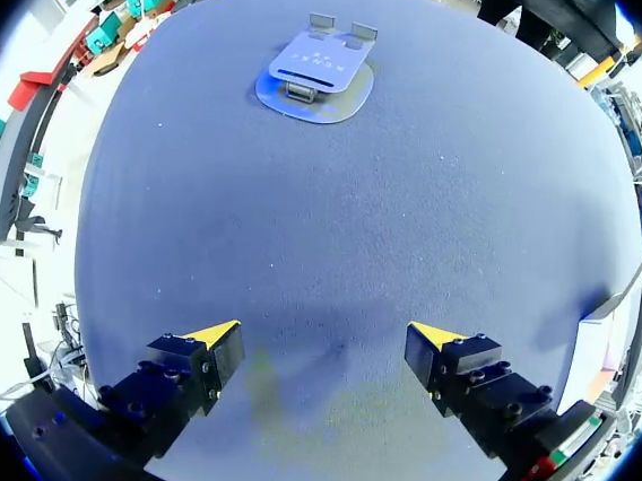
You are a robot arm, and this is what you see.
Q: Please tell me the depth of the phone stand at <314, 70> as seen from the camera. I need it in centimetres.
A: 13.2
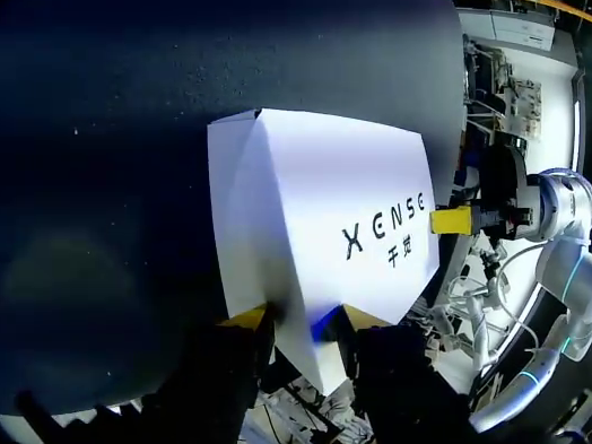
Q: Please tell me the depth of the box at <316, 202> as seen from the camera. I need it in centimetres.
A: 9.6
